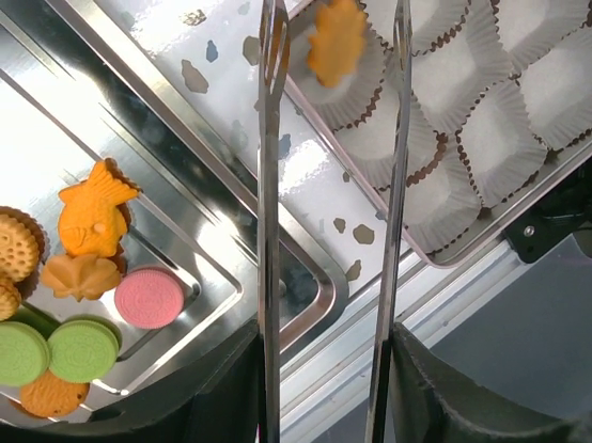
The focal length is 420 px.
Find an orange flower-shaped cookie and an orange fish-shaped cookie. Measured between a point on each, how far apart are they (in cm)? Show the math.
Orange flower-shaped cookie: pixel (338, 43), depth ≈ 23.3 cm
Orange fish-shaped cookie: pixel (91, 226), depth ≈ 24.9 cm
Gap in the image plane ≈ 18.1 cm
Depth gap = 24.9 − 23.3 = 1.6 cm
Total distance = √(gap in the image plane² + depth gap²) = √(18.1² + 1.6²) = 18.2 cm
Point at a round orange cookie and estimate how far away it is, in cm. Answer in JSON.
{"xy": [48, 395], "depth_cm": 29.0}
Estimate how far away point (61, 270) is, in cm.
24.8
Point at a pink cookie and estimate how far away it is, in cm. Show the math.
Position in the image: (148, 296)
Edges: (126, 276), (171, 321)
Apparent span = √((171 − 126)² + (321 − 276)²) = 64 px
Actual span ≈ 4.4 cm
Distance from the camera = focal length × actual span / apparent span = 420 × 4.4 / 64 = 28.9 cm
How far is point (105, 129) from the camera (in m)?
0.246
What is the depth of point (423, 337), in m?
0.365
